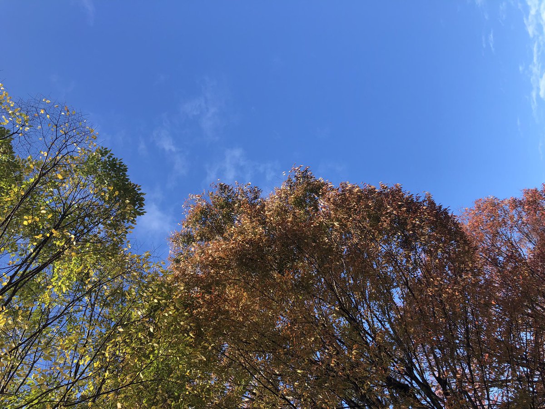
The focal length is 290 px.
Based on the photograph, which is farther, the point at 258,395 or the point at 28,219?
the point at 258,395

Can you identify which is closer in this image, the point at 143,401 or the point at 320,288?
the point at 143,401

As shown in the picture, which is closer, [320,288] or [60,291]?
[60,291]

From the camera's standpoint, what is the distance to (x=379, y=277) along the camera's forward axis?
9.27m

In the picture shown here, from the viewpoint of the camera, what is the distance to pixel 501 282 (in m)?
10.4

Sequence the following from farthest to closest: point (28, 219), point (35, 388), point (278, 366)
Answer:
point (278, 366) > point (28, 219) > point (35, 388)

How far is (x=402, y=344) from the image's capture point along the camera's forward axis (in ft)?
26.8

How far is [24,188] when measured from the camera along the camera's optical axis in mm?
6047

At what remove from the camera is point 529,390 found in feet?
23.5

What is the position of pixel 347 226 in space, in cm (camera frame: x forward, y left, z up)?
(1025, -262, -75)

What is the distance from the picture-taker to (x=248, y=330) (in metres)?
9.16

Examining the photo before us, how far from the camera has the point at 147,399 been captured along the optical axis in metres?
7.69

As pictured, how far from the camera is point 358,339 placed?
30.4ft

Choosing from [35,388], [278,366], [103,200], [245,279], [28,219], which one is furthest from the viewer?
[245,279]

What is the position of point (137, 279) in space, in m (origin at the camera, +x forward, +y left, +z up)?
(6.75, 3.09, -1.72)

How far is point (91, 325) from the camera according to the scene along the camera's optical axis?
6570 millimetres

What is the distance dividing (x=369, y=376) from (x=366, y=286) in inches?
110

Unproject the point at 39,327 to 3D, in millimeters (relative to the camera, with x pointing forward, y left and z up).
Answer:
(5430, 4300, -2273)

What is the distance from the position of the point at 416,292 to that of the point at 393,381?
2794mm

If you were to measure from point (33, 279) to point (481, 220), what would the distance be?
68.0ft

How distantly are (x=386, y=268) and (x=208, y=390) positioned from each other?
6.69 m

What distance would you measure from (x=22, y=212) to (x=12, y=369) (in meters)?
3.02

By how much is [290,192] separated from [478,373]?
382 inches
